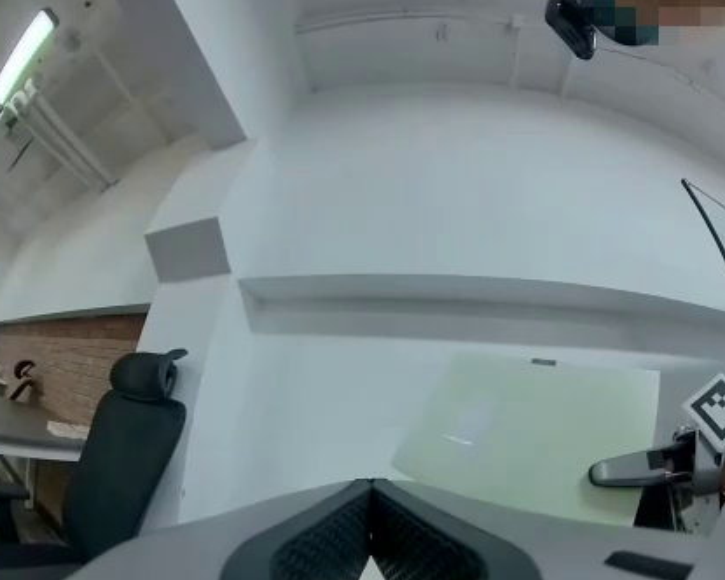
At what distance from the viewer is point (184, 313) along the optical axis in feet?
2.865

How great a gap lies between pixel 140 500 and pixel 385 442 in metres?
0.683

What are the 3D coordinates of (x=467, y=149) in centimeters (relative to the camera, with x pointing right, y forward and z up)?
(45.8, 111.5, 64.7)

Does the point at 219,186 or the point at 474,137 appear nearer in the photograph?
the point at 219,186

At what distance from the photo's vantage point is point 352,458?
708mm

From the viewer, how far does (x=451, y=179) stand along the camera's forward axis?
40.06 inches

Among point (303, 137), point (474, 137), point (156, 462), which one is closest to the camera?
point (156, 462)

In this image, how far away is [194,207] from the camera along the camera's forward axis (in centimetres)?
93.0

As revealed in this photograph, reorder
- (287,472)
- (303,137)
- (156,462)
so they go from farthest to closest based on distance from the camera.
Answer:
(303,137)
(287,472)
(156,462)

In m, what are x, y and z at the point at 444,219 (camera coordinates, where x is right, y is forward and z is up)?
(0.283, 0.911, 0.254)

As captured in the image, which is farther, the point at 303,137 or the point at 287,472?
the point at 303,137

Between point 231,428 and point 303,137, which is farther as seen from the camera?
point 303,137

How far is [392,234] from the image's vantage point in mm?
908

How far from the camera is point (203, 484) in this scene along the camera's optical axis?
2.011 ft

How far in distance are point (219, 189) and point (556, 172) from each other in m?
1.377

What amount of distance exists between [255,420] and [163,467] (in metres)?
0.397

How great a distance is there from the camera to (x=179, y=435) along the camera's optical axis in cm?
49.8

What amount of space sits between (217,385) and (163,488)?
377 millimetres

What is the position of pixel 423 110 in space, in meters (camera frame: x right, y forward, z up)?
(0.323, 1.355, 0.999)

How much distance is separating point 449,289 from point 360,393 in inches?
17.99

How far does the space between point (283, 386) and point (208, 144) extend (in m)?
1.215

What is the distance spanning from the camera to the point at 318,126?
4.650 ft

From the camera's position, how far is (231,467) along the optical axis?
735 mm
